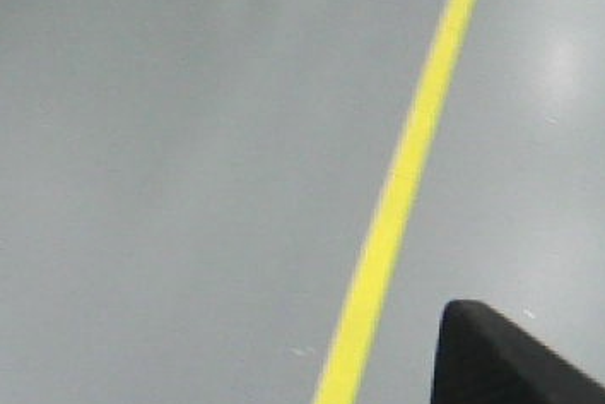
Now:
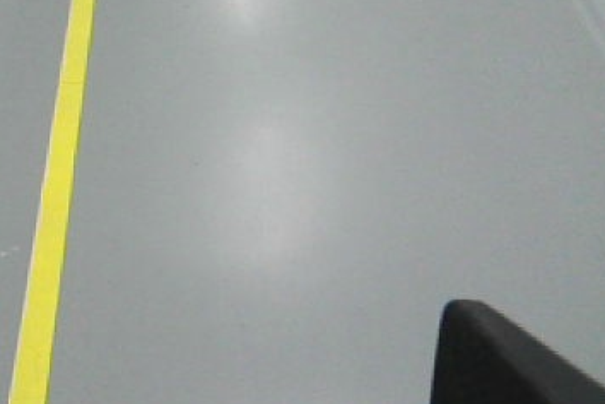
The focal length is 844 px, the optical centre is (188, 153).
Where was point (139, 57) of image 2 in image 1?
[482, 167]
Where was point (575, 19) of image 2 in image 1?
out of view
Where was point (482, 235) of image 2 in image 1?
out of view
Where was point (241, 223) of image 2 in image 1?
hidden
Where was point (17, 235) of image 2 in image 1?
[316, 334]
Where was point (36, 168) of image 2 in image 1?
[348, 264]
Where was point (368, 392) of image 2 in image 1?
out of view
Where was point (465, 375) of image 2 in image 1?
on the gripper
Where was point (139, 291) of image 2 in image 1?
out of view
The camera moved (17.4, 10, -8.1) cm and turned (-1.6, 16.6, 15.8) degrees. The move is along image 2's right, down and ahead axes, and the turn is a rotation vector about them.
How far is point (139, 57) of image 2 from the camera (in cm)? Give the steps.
Same point in image 1: (482, 167)
Lens distortion: small
Corrected for the turn = (482, 167) rotated by (1.6, -16.6, -15.8) degrees = (219, 100)
Disparity in x = 219 - 139 = 80 px
Pixels from centre = 219 - 188 = 31 px
Depth = (focal length * move right - pixels from centre * move ahead) / disparity = (844 * 17.4 - 31 * (-8.1)) / 80 = (14685.6 - (-251.1)) / 80 = 14936.7 / 80 = 186.7 cm
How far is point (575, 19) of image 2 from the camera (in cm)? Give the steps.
Same point in image 1: out of view, so can't triangulate
Depth ~ 211.7 cm
